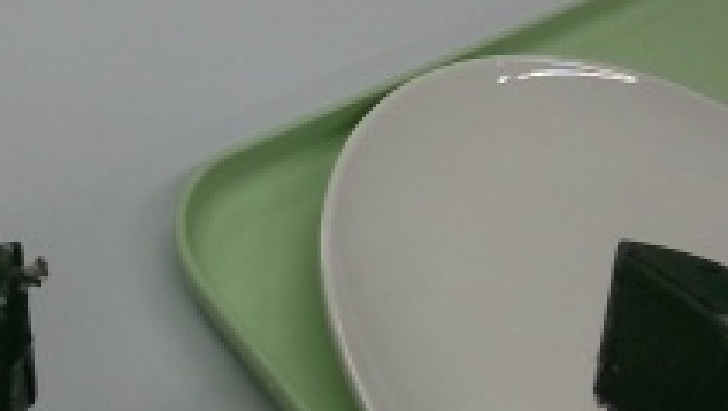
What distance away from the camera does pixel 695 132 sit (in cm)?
31.5

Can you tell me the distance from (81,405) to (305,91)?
13.9 centimetres

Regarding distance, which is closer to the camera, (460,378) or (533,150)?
(460,378)

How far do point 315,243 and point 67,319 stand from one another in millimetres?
73

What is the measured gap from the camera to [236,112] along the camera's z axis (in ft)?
0.810

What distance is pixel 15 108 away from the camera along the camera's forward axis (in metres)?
0.219

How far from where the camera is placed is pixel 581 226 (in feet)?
0.860

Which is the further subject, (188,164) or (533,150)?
(533,150)

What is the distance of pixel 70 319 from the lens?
0.179 m

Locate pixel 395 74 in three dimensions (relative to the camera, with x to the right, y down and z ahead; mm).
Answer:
(10, -49, 287)

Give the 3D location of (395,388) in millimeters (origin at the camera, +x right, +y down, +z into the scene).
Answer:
(7, 47, 194)

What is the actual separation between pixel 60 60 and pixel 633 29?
256mm

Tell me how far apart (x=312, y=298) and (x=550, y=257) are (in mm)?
85

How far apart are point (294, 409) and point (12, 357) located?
0.311 feet

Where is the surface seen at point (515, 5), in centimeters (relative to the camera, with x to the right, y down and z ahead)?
(6.5, -8.8, 34.8)

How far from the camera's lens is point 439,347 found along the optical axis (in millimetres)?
209

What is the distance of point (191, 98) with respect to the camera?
0.803 feet

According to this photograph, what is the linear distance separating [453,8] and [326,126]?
11.7 centimetres

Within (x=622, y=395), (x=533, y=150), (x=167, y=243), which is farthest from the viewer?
(x=533, y=150)

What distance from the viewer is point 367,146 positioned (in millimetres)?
243

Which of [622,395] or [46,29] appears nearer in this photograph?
[622,395]

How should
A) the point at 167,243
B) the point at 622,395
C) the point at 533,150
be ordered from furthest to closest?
the point at 533,150, the point at 167,243, the point at 622,395

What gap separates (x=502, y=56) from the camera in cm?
29.9
